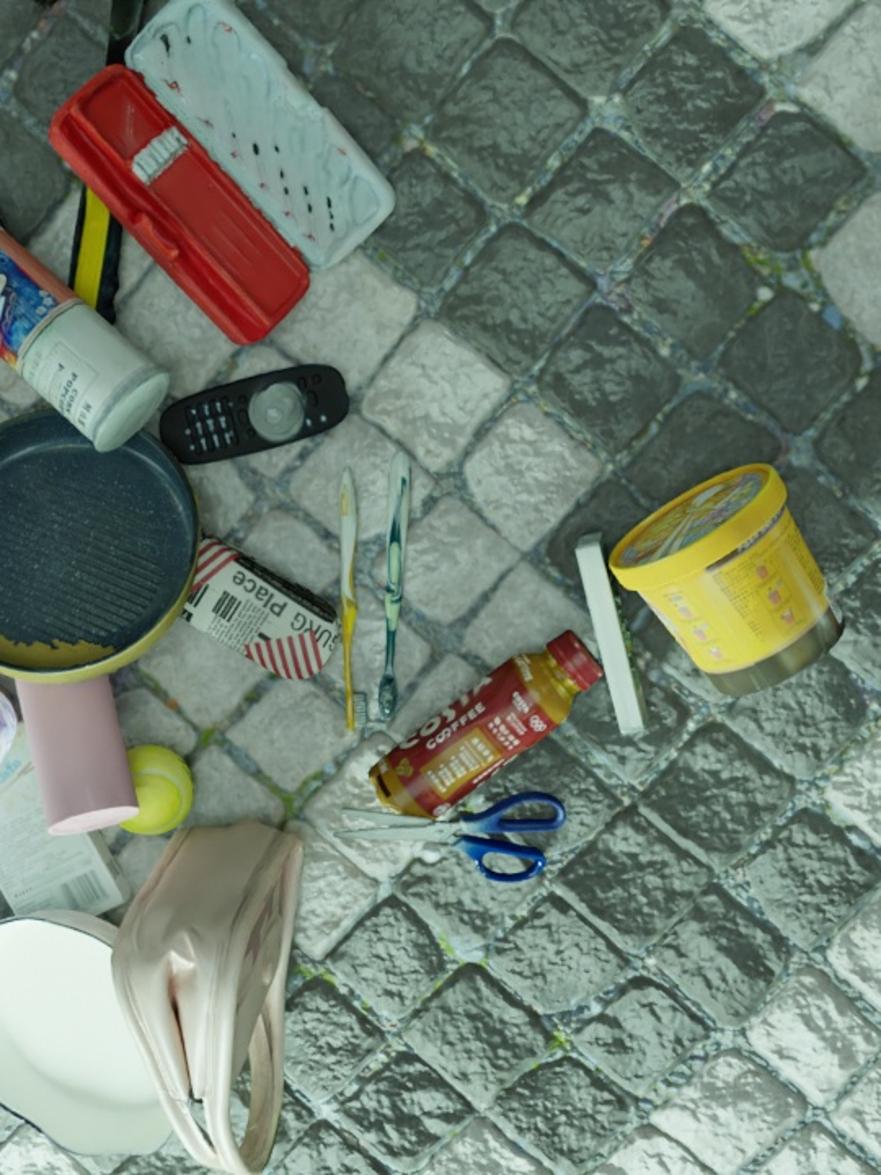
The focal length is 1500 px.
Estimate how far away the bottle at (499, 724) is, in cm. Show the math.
Opposite edges: (383, 805), (589, 650)
Actual span ~ 17.9 cm
Apparent span = sqrt((589 - 383)**2 + (805 - 650)**2) = 258 px
Depth = focal length * actual span / apparent span = 1500 * 17.9 / 258 = 104.1 cm
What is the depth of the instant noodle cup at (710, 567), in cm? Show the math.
Opposite edges: (681, 494), (783, 680)
Actual span ~ 13.8 cm
Apparent span = sqrt((783 - 681)**2 + (680 - 494)**2) = 212 px
Depth = focal length * actual span / apparent span = 1500 * 13.8 / 212 = 97.6 cm
